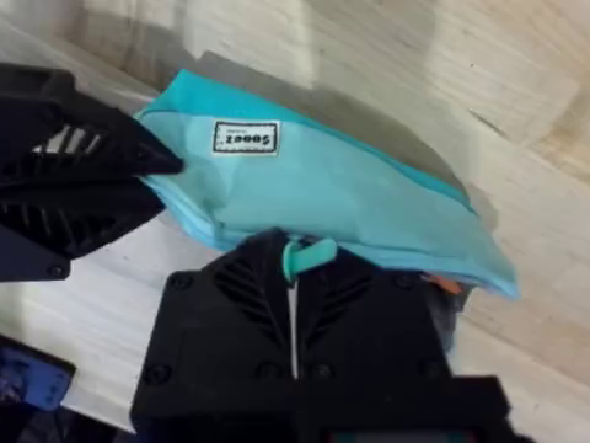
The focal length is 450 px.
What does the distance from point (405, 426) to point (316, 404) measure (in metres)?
0.020

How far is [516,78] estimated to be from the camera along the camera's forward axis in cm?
26.3

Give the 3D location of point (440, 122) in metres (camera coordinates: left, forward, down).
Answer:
(-0.090, 0.279, -0.062)

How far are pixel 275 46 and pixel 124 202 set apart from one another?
129 mm

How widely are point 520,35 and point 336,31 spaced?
10.3 cm

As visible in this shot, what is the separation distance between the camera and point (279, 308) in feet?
0.514

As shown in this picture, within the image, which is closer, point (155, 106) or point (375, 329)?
point (375, 329)

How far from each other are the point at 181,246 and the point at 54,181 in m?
0.155

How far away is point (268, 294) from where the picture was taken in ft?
0.524

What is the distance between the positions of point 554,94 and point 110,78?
269 millimetres

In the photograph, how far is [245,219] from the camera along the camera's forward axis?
215mm

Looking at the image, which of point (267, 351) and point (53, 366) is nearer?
point (267, 351)

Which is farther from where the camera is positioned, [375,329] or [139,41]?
[139,41]

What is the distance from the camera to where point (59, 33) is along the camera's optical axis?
0.265 metres

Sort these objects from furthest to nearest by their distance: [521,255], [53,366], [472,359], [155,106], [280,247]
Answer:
1. [53,366]
2. [472,359]
3. [521,255]
4. [155,106]
5. [280,247]

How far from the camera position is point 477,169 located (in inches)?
11.59

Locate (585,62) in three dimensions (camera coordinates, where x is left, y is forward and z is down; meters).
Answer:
(-0.165, 0.256, -0.091)

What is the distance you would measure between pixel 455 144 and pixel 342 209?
11.6 centimetres

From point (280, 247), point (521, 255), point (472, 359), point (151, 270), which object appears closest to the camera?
point (280, 247)

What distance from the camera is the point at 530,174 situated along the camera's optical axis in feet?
0.966

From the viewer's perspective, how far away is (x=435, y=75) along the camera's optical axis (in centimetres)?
26.5

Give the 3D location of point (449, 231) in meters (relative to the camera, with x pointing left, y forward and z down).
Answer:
(-0.081, 0.238, 0.006)

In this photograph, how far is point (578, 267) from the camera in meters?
0.330
